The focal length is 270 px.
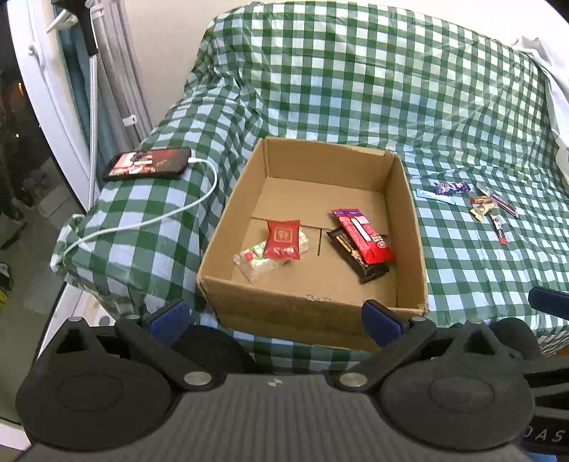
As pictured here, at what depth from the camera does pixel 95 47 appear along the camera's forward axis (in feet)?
1.49

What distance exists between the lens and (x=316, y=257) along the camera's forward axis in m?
0.44

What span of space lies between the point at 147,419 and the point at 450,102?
92.3cm

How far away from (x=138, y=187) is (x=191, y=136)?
175 millimetres

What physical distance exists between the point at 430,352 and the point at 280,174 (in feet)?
1.73

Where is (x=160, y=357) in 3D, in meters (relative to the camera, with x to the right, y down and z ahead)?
(-0.034, 0.035, 0.066)

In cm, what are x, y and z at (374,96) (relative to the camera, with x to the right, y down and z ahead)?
(28.3, -41.1, 65.5)

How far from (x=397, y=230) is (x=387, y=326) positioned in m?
0.36

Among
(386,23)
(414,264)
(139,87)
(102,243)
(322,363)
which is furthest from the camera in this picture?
(139,87)

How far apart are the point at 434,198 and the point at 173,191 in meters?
0.57

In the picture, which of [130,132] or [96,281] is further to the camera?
[130,132]

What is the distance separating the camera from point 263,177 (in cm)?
55.1

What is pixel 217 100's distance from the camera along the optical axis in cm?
60.2

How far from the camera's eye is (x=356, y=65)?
0.61 metres

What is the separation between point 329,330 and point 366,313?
0.21 m

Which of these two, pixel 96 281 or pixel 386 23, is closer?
pixel 96 281

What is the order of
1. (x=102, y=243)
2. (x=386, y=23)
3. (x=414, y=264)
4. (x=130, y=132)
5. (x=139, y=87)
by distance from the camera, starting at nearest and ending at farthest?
(x=102, y=243) < (x=414, y=264) < (x=386, y=23) < (x=130, y=132) < (x=139, y=87)

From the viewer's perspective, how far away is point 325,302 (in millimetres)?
279

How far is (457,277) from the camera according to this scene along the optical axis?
0.41 metres

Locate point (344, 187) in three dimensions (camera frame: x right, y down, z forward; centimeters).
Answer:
(14.7, -11.0, 55.7)

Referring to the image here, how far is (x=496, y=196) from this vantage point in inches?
21.09

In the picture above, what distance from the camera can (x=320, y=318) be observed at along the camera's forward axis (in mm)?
307

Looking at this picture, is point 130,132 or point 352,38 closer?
point 352,38
